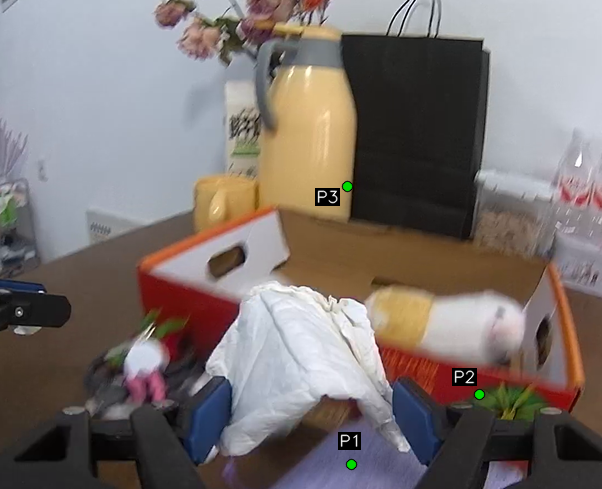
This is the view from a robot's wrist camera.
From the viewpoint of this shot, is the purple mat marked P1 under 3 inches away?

No.

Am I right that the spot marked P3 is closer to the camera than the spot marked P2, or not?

No.

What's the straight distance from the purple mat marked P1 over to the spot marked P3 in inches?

They're about 17.7 inches apart.

